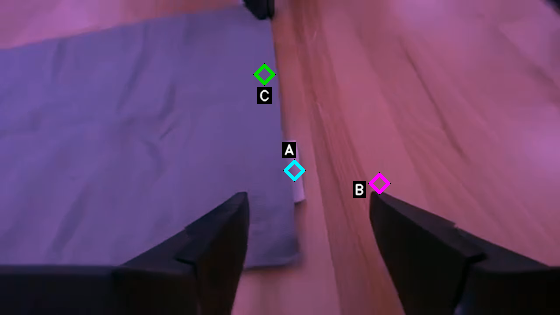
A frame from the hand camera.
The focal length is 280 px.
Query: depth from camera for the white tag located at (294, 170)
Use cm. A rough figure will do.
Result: It's 16 centimetres away.
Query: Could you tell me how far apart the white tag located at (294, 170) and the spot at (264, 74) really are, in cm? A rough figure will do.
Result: It comes to 9 centimetres.
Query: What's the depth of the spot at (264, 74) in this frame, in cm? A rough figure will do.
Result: Looks like 21 centimetres.
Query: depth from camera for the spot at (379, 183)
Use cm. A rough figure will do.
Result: The depth is 14 centimetres.
